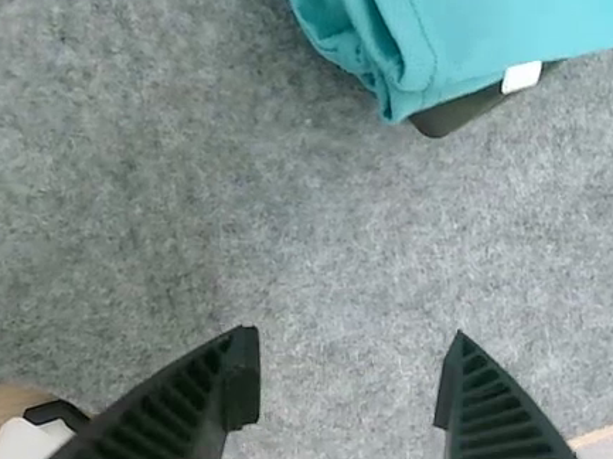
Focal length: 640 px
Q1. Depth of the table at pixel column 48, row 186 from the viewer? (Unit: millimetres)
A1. 210

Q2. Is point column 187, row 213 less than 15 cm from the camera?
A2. No

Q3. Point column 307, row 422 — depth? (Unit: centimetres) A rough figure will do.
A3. 25

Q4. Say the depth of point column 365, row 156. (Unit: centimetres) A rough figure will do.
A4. 24

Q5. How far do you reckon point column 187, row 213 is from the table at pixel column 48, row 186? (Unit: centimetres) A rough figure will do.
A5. 5

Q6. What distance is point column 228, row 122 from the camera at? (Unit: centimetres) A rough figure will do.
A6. 22

